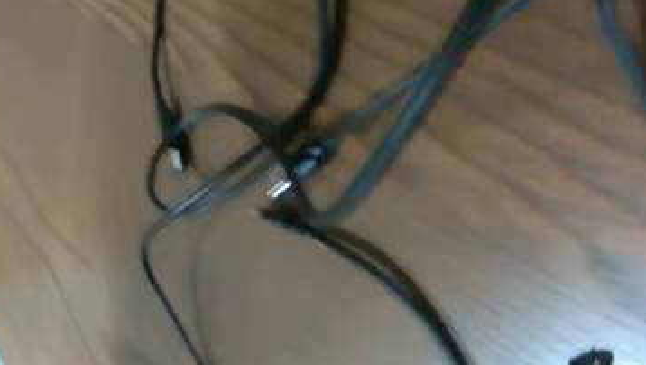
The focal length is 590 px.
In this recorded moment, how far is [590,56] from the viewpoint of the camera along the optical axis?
17.5cm

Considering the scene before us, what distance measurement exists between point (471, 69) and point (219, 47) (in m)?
0.154

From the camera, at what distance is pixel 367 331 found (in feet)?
0.773

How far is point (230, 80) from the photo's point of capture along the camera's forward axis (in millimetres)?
303

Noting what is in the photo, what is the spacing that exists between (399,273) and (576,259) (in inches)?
2.61

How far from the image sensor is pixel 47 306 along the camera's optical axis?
53.5 cm

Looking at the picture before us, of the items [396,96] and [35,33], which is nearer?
[396,96]

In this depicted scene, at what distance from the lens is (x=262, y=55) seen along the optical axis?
28.4cm

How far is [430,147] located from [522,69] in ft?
0.132

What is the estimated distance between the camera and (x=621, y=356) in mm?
167

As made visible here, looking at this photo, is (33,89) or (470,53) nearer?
(470,53)

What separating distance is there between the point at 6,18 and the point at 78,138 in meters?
0.244

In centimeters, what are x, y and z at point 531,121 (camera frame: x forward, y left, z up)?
(18.7, -6.3, 1.8)

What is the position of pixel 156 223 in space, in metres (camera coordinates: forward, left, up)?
(0.367, 0.107, -0.026)

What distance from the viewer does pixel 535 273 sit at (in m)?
0.185

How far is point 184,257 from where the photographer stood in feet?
1.117

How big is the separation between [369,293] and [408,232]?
1.27 inches

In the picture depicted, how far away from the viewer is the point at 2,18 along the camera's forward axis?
0.618m

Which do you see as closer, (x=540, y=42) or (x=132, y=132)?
(x=540, y=42)

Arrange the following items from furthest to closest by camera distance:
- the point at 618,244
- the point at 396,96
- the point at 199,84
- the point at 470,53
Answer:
the point at 199,84, the point at 396,96, the point at 470,53, the point at 618,244

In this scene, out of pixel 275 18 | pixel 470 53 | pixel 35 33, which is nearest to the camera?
pixel 470 53

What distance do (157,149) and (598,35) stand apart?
0.260 meters

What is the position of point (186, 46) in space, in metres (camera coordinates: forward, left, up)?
(0.334, 0.078, 0.077)
